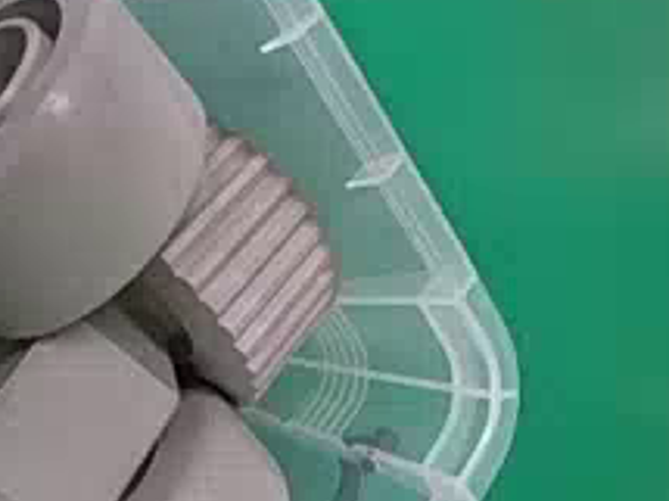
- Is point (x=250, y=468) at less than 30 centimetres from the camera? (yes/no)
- yes
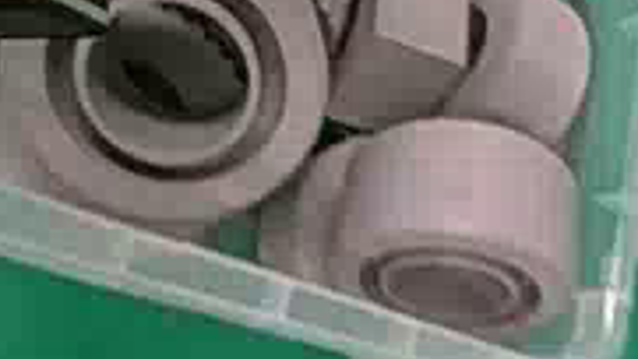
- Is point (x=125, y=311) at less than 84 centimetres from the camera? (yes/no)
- yes
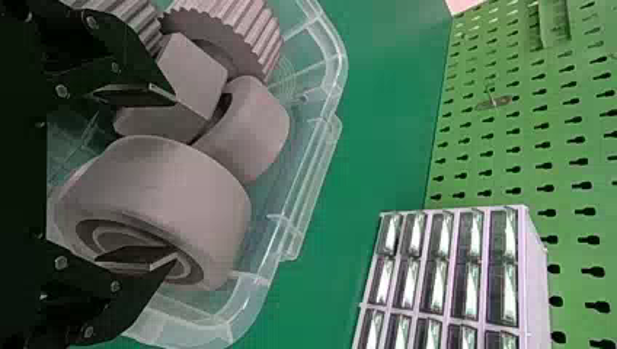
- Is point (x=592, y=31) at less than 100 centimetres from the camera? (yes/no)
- yes
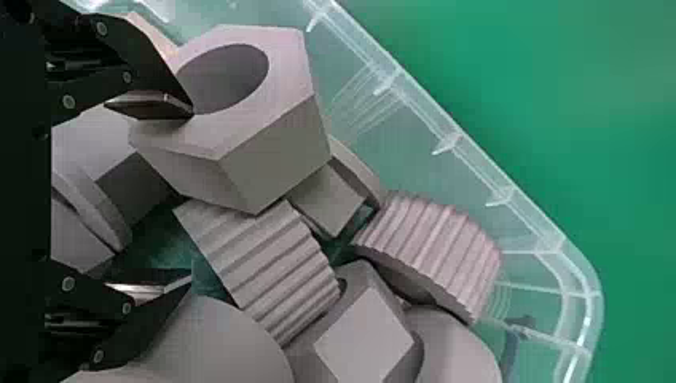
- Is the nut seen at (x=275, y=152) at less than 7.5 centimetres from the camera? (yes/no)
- no
